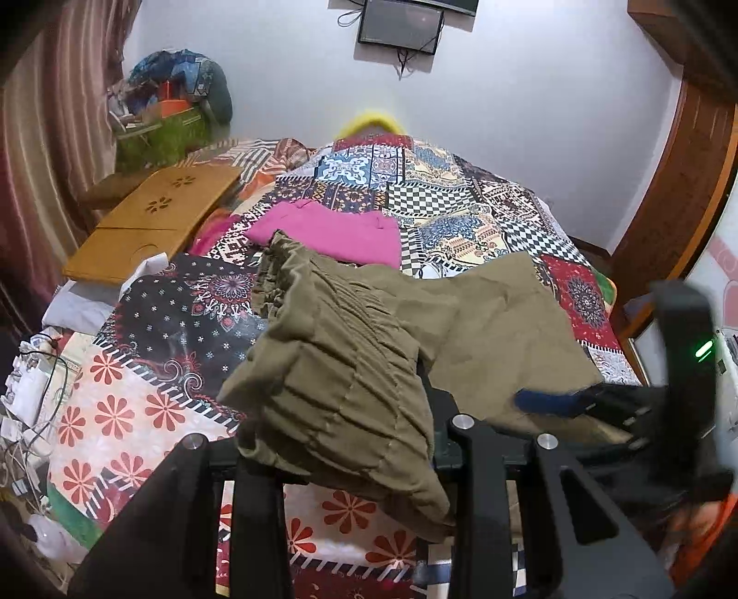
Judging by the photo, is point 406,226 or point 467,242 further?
point 406,226

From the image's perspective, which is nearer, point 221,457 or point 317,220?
point 221,457

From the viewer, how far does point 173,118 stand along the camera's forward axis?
941mm

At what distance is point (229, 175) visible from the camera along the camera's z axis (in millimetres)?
693

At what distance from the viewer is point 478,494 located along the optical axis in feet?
0.173

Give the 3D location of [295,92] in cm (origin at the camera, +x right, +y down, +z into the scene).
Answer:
(-41.4, -113.1, 122.7)

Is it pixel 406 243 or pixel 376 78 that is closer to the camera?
pixel 406 243

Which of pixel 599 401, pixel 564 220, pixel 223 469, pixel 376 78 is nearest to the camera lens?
pixel 223 469

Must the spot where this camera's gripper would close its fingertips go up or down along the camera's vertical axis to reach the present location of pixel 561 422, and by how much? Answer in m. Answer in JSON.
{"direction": "down", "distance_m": 0.060}

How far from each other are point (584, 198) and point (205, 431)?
2.338 meters

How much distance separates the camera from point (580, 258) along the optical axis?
1.642ft

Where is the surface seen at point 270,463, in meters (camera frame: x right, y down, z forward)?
(-0.027, 0.044, 0.063)

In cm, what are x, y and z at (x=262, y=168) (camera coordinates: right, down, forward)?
(-37.5, -44.7, 86.6)

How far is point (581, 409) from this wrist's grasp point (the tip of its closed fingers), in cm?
15.4

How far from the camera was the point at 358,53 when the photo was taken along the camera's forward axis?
3.522 ft

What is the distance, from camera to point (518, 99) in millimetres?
1166

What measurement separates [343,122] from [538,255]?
1.349 metres

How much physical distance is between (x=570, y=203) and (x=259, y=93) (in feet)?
7.125

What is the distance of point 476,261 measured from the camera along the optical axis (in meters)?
0.411

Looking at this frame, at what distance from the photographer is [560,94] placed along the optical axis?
3.510 feet

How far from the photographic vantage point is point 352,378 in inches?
2.82

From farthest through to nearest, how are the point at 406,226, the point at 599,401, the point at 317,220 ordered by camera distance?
the point at 406,226, the point at 317,220, the point at 599,401

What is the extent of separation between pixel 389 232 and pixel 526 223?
329mm

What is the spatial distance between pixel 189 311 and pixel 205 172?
67.2cm

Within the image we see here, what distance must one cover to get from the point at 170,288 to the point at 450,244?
38.4 cm

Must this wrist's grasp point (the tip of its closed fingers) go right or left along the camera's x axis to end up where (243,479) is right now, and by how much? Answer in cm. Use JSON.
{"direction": "left", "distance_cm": 3.3}

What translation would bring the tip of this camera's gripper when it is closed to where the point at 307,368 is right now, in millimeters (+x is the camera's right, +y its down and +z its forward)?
(-15, -17, -63)
